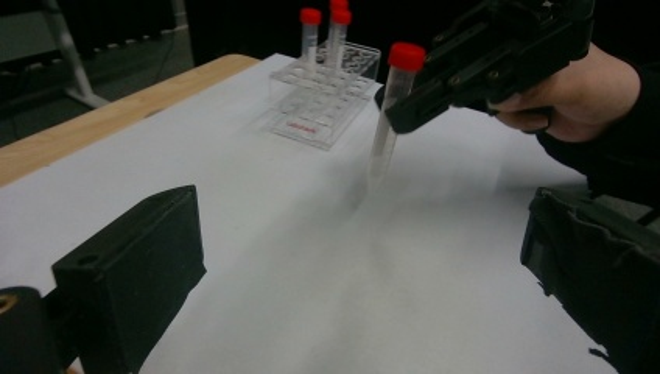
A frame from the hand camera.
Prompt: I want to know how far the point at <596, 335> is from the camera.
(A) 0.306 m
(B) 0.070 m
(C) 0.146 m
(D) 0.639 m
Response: B

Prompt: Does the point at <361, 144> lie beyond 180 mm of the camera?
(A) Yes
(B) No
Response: A

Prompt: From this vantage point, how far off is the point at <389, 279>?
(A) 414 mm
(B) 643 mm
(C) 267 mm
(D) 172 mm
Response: C

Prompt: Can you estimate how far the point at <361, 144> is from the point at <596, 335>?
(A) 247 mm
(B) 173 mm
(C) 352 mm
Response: C

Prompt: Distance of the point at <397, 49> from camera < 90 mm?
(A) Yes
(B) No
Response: B

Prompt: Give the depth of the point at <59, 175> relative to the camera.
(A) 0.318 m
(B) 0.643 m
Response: A

